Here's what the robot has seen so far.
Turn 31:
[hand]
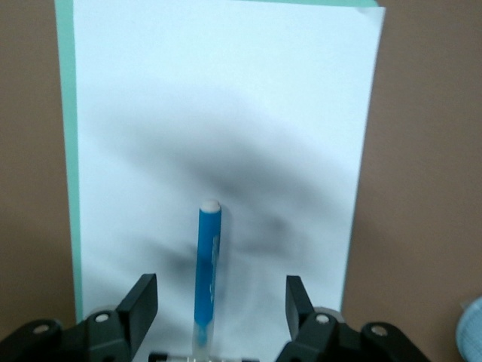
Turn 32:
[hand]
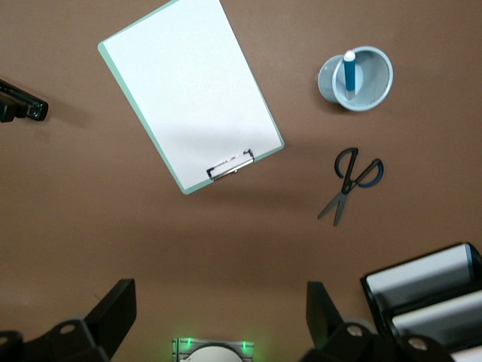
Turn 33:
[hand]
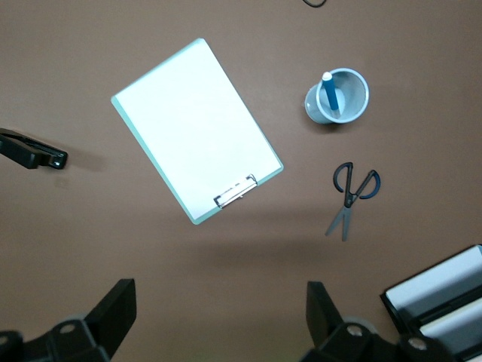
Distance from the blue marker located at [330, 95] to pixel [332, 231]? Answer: ~27.7 centimeters
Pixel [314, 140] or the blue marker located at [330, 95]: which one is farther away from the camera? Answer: pixel [314, 140]
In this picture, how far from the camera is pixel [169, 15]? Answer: ~56.7 centimeters
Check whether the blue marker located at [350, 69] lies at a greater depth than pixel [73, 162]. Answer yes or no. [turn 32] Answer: no
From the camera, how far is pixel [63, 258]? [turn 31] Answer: ~23.6 centimeters
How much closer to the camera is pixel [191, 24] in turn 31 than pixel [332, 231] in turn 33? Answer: 41.3 centimeters
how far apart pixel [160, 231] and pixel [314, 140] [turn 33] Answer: ~37.1 centimeters
